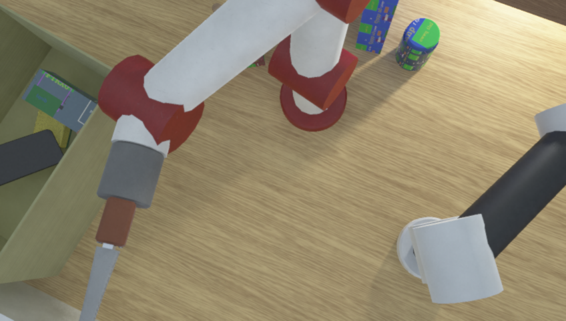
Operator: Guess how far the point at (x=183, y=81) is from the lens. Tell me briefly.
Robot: Looks like 60.7 cm.
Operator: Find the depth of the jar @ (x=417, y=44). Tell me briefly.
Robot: Estimated at 85.0 cm.
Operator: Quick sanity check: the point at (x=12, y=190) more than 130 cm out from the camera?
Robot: No
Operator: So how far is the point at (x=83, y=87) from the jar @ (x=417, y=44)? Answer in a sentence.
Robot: It's about 70.0 cm.
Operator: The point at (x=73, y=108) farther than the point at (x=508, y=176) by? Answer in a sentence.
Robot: It's 25.7 cm deeper.
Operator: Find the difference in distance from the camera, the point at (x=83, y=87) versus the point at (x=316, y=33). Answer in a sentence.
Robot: The point at (x=83, y=87) is farther by 39.4 cm.
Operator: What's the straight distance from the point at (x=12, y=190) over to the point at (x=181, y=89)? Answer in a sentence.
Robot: It comes to 58.4 cm.
